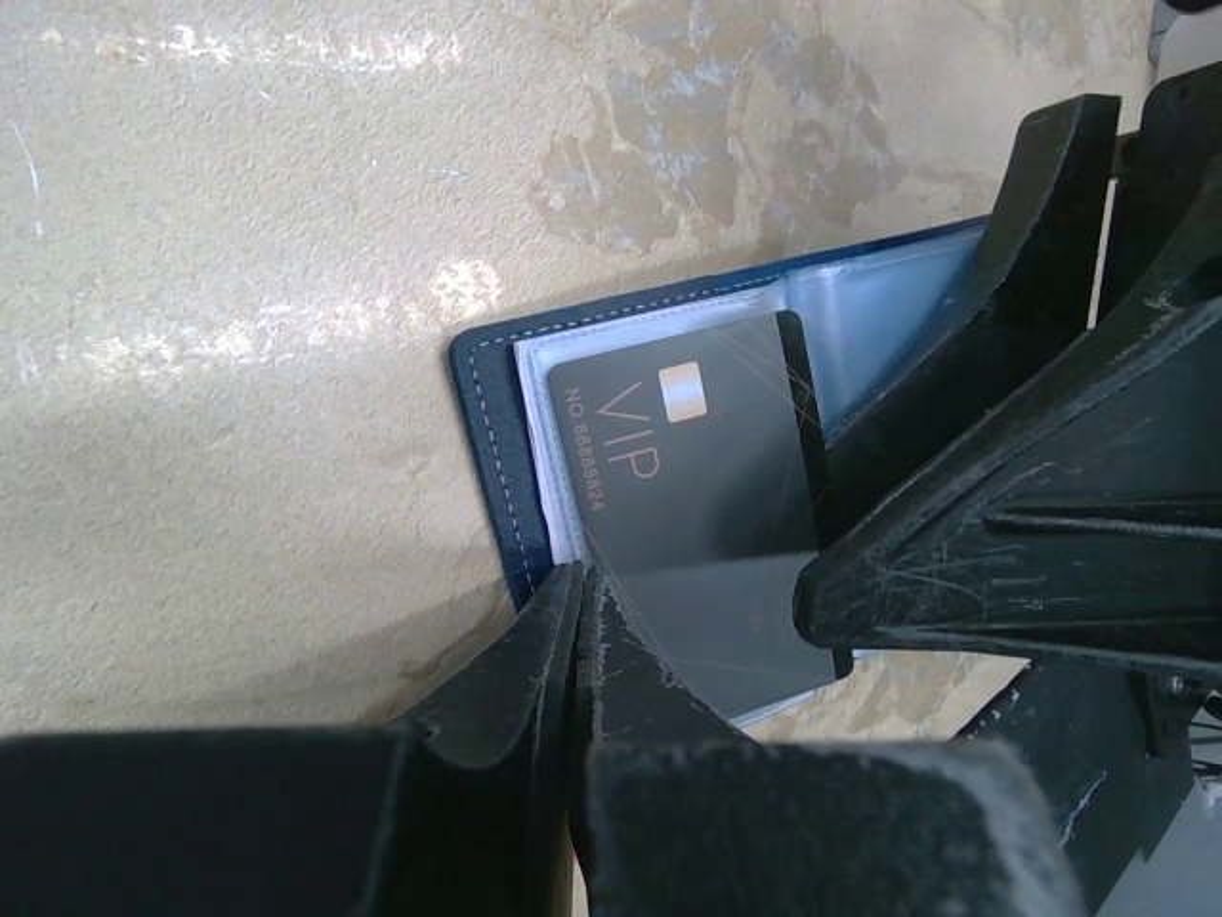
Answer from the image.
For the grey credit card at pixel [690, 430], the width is 5.0 cm.
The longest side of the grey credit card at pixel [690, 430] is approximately 8.5 cm.
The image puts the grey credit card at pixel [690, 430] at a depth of 15.4 cm.
